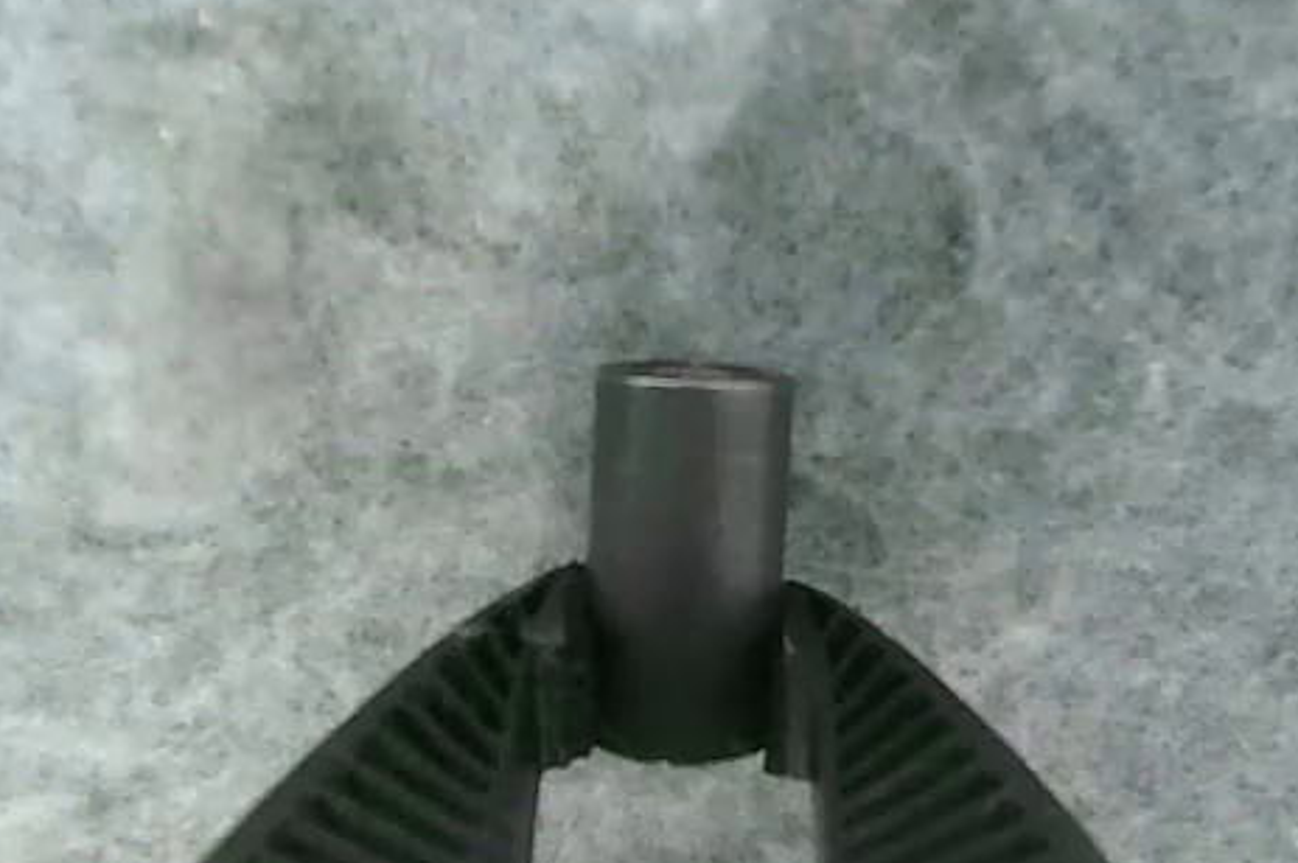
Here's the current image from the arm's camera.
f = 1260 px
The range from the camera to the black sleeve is 5 inches.
